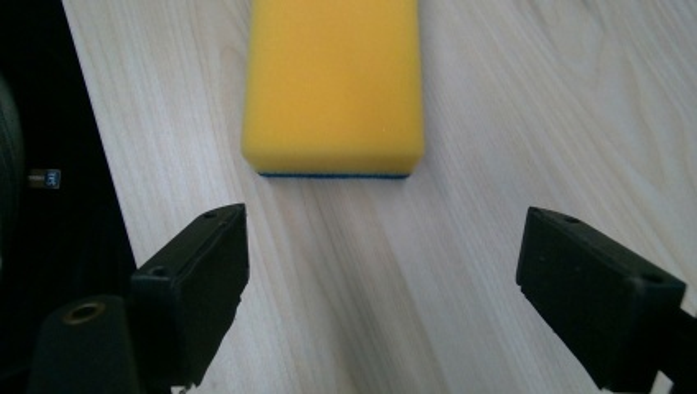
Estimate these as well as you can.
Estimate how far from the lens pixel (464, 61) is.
Approx. 0.180 metres.
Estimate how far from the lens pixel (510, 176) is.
Approx. 0.168 metres.
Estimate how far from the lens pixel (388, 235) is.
Approx. 0.161 metres.
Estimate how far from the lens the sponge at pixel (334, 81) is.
Approx. 0.140 metres.
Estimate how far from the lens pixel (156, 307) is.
Approx. 0.061 metres.
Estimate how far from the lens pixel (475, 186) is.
Approx. 0.167 metres.
